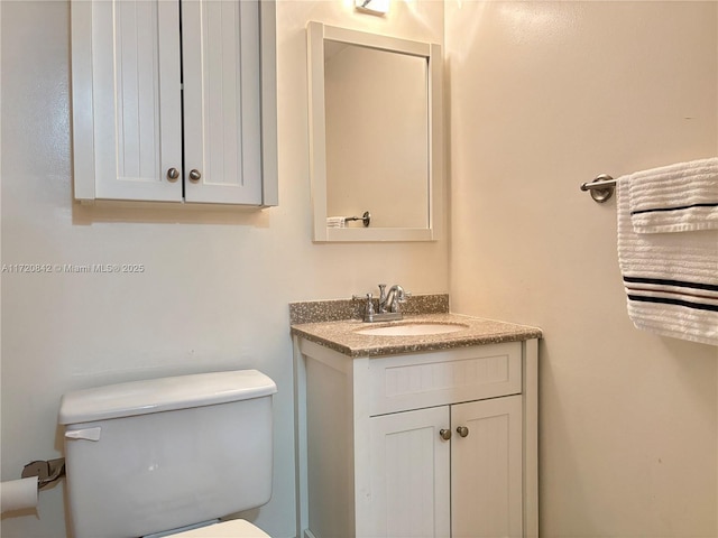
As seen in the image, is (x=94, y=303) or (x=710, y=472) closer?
(x=710, y=472)

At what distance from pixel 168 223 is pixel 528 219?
107cm

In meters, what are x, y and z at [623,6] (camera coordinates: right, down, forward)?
(0.63, -0.63, 1.18)

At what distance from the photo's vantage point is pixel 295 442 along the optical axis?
5.34 feet

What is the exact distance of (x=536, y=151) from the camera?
1440 millimetres

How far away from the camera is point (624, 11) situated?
1.18 m

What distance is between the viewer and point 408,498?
1.32 metres

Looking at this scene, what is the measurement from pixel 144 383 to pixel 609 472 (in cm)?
125

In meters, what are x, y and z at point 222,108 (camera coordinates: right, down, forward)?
(-0.38, -0.45, 1.37)

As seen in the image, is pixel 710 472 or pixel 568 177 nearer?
pixel 710 472

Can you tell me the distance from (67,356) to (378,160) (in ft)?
3.77

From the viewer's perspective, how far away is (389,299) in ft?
5.65

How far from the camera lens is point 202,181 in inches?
53.1

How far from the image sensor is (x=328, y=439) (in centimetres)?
143

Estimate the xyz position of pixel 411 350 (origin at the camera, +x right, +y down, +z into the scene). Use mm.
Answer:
(137, 214, 1295)

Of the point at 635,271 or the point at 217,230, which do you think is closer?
the point at 635,271

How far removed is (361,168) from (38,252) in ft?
3.31

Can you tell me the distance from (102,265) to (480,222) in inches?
46.7

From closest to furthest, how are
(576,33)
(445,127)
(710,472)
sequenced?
1. (710,472)
2. (576,33)
3. (445,127)

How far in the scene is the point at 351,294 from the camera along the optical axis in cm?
172

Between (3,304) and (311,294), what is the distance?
2.80 feet

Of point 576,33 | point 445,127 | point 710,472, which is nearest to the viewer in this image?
point 710,472

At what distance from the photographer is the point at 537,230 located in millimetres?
1446
